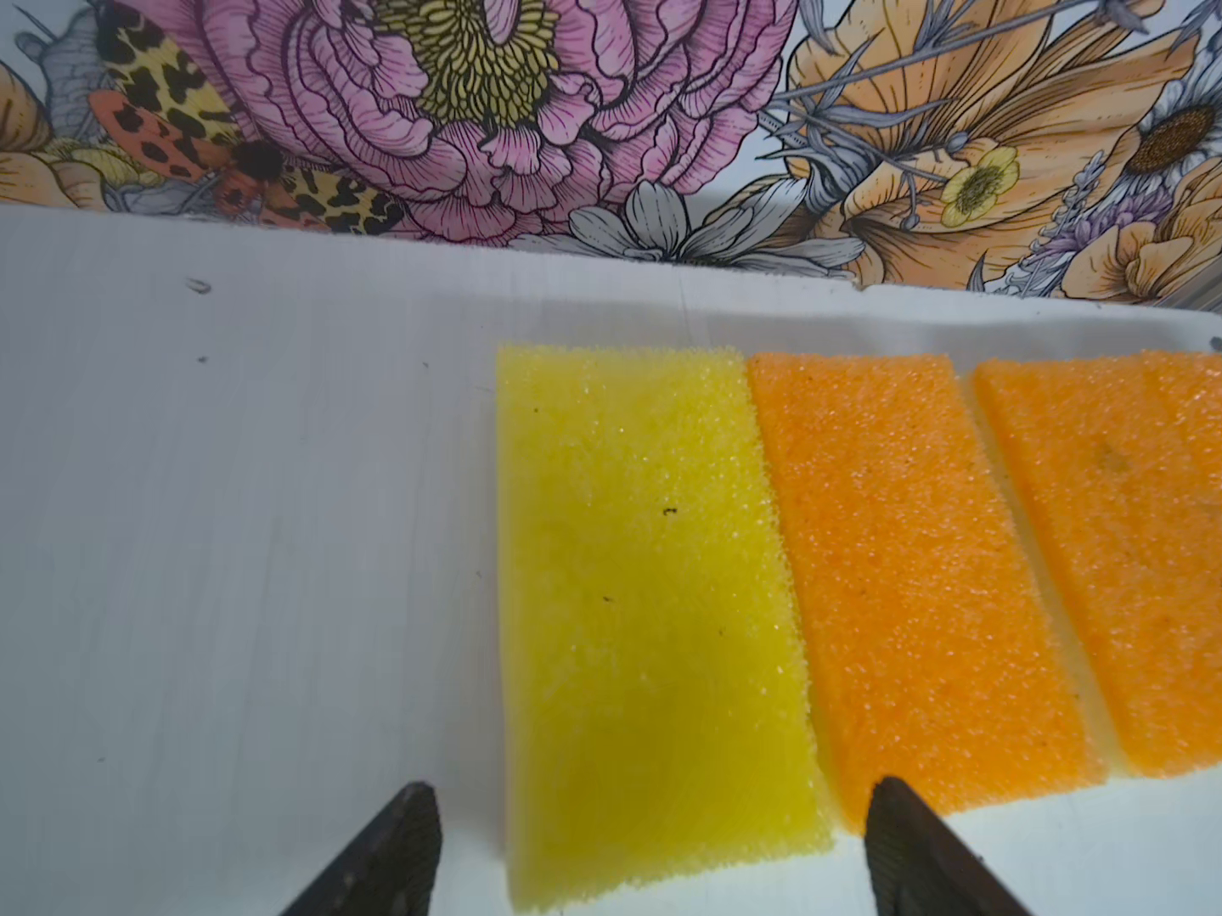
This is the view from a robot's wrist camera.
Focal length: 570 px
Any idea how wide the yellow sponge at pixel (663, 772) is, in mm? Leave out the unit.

66

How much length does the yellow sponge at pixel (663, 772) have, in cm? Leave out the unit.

11.3

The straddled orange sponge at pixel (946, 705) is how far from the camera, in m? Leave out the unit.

0.135

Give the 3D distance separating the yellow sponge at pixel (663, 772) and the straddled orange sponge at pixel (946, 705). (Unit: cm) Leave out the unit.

7.1

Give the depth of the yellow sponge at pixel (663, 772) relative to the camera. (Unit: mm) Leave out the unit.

113

